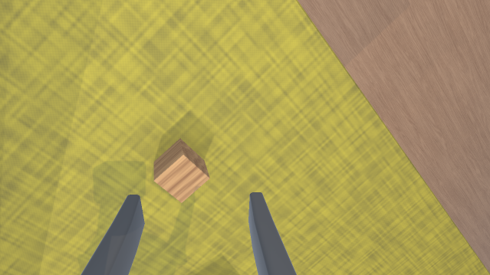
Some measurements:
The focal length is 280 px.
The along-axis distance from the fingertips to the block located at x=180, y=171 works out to 0.101 metres.
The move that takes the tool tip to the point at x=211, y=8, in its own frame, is 0.007 metres right, 0.073 metres up and 0.155 metres forward.
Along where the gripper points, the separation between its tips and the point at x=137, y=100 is 0.135 metres.
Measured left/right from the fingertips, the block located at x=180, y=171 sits 0.021 metres left.
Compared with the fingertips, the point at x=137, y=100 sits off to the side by 0.059 metres left.
